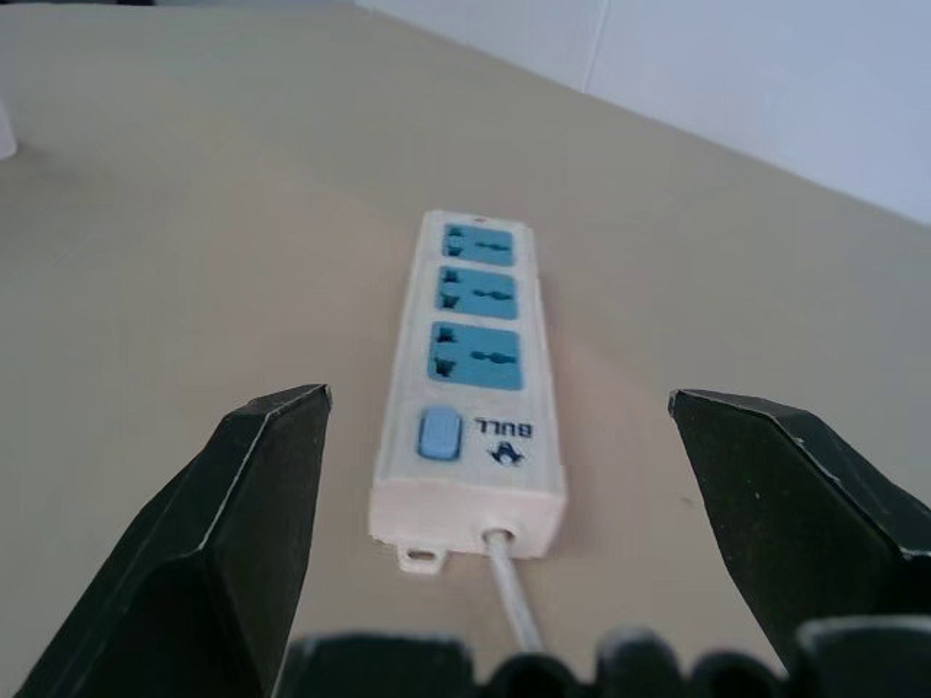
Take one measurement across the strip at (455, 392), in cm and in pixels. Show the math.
True span ≈ 5.5 cm
Edge pixels: (391, 382), (552, 407)
Apparent span = √((552 − 391)² + (407 − 382)²) = 163 px
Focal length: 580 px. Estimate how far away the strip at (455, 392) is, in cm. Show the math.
Distance from the camera = focal length × true span / apparent span = 580 × 5.5 / 163 = 19.6 cm
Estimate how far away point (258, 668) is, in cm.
6.6
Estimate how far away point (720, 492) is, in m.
0.09
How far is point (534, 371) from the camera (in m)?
0.21
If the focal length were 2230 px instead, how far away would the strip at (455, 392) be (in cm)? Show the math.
Distance from the camera = focal length × true span / apparent span = 2230 × 5.5 / 163 = 75.2 cm
